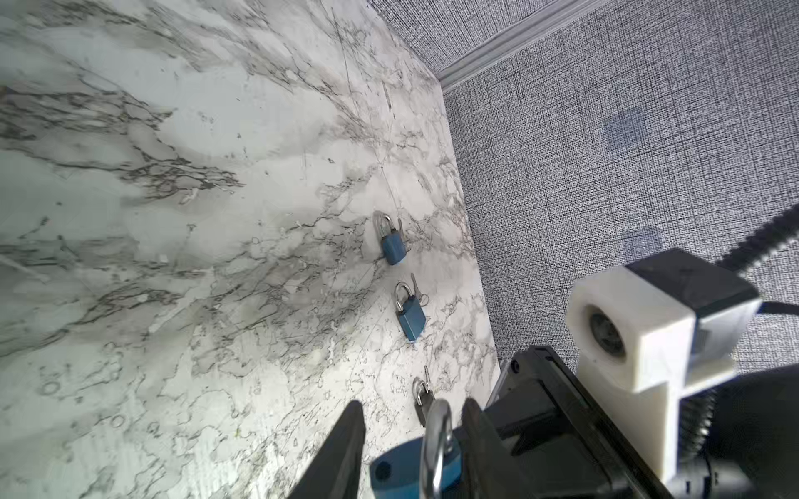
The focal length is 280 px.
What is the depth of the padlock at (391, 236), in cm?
35.4
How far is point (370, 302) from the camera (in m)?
0.32
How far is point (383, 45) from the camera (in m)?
0.47
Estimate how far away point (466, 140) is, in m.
0.75
